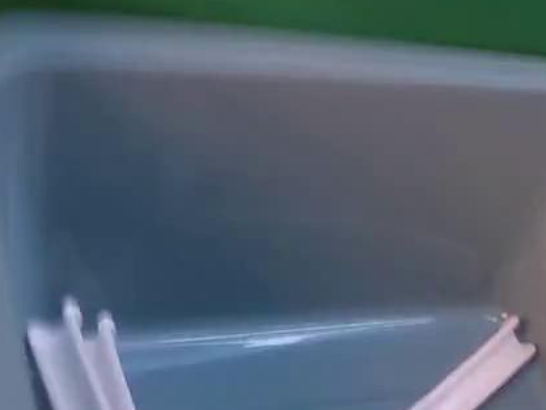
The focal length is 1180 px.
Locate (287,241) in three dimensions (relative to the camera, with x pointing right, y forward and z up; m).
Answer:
(0.004, 0.369, -0.011)

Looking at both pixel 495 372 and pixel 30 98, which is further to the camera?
pixel 495 372

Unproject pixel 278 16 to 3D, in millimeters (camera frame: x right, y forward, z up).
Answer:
(2, 340, 53)

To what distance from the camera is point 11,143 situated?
0.990 feet

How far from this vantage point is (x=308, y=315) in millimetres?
393

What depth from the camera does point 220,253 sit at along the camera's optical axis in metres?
0.37

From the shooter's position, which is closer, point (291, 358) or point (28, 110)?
point (28, 110)

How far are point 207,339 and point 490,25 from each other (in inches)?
5.20

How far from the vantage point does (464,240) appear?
38.8 cm

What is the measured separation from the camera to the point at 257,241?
366mm

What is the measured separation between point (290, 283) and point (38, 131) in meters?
0.10

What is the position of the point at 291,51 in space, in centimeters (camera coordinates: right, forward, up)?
(0.5, 32.9, 4.2)

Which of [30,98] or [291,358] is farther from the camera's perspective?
[291,358]

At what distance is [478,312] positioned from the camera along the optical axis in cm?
40.3

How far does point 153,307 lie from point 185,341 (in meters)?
0.01

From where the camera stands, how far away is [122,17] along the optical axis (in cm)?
32.7

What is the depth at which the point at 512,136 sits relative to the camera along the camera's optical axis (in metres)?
0.36

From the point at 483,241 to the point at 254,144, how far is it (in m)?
0.10

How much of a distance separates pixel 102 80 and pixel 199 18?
3.8cm

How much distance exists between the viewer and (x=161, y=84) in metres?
0.32
